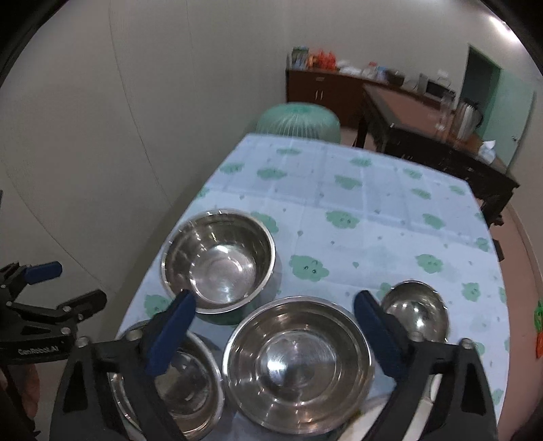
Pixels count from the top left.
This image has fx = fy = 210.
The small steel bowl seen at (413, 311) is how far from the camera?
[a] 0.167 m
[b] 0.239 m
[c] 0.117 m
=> b
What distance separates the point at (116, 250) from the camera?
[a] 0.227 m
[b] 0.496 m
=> b
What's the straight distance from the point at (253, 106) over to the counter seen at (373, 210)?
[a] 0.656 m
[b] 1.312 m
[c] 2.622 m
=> b
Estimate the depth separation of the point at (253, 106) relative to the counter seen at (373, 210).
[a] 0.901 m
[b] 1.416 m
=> a
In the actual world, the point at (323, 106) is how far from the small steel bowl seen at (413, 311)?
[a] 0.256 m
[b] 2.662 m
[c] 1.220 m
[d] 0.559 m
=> b
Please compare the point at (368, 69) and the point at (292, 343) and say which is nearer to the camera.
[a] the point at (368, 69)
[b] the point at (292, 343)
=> b
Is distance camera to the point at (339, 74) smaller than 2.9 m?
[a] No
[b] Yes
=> b
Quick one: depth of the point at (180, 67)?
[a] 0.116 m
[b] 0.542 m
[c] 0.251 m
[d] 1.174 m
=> b
